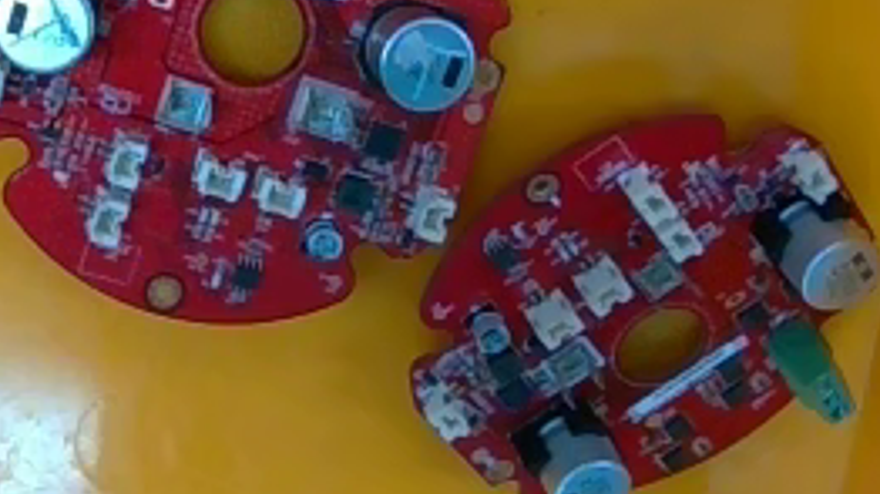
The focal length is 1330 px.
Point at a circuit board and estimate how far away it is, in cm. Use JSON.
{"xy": [539, 317], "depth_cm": 24.8}
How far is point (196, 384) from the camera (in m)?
0.27
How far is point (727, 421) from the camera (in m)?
0.28
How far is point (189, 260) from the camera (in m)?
0.24
